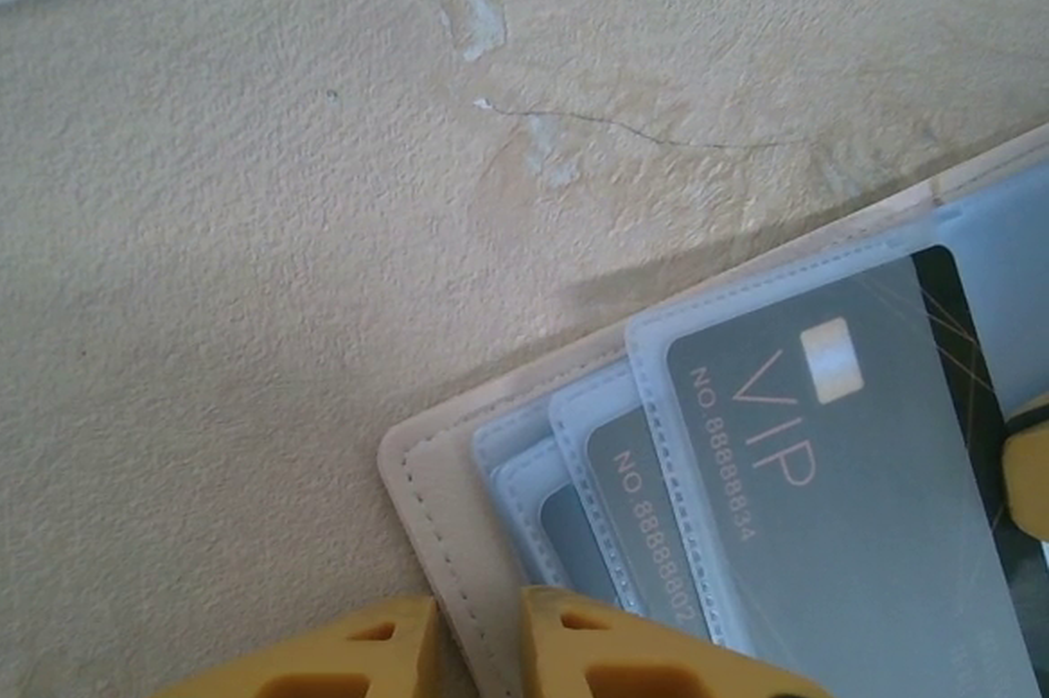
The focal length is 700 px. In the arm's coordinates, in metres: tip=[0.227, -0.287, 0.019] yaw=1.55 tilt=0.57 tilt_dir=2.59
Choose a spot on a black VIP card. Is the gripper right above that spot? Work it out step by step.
Black VIP card: at (839, 404)
Spot straight below the gripper: (473, 620)
Offset right in the picture ~ 0.053 m
Offset up in the picture ~ 0.029 m
Picture right, in the arm's axes = (cos(yaw), sin(yaw)) = (cos(1.55), sin(1.55)) = (0.021, 1.000)
Picture up, in the arm's axes = (-sin(yaw), cos(yaw)) = (-1.000, 0.021)
Move = offset right * picture right + offset up * picture up = 0.053 * (0.021, 1.000) + 0.029 * (-1.000, 0.021) = (-0.028, 0.054) m
Target = tip + move = (0.227, -0.287) + (-0.028, 0.054) = (0.199, -0.233) m
Distance to move = sqrt((-0.028)**2 + 0.054**2) = 0.061 m
Lined up (within 0.02 m)? 0.061 >= 0.02, so no
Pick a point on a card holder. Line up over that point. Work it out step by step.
Card holder: at (440, 485)
Spot straight below the gripper: (473, 620)
Offset right in the picture ~ -0.004 m
Offset up in the picture ~ 0.018 m
Picture right, in the arm's axes = (cos(yaw), sin(yaw)) = (cos(1.55), sin(1.55)) = (0.021, 1.000)
Picture up, in the arm's axes = (-sin(yaw), cos(yaw)) = (-1.000, 0.021)
Move = offset right * picture right + offset up * picture up = -0.004 * (0.021, 1.000) + 0.018 * (-1.000, 0.021) = (-0.018, -0.004) m
Target = tip + move = (0.227, -0.287) + (-0.018, -0.004) = (0.209, -0.291) m
Distance to move = sqrt((-0.018)**2 + (-0.004)**2) = 0.018 m
Lined up before moving (within 0.02 m)? 0.018 < 0.02, so yes
